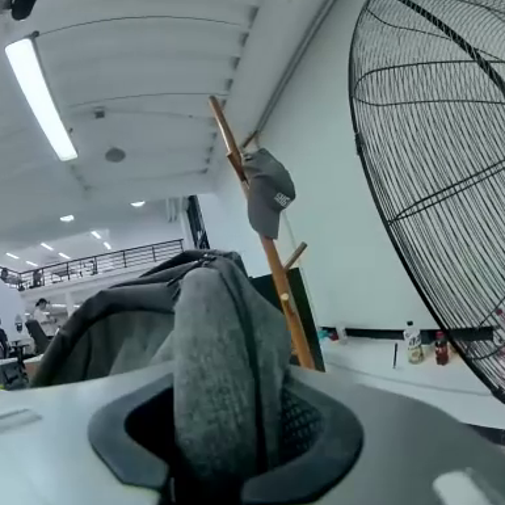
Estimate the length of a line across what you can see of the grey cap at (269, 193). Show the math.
Actual size ~ 12.1 cm
Endpoints: (247, 195), (294, 191)
Apparent size = sqrt((294 - 247)**2 + (195 - 191)**2) = 47 px
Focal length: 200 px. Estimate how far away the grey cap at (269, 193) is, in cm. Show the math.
Distance from the camera = focal length * actual size / apparent size = 200 * 12.1 / 47 = 51.5 cm
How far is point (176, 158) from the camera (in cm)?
239.4
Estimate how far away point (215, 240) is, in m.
3.314
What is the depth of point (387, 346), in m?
0.998
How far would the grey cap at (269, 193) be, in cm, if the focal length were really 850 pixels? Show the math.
Distance from the camera = focal length * actual size / apparent size = 850 * 12.1 / 47 = 218.8 cm
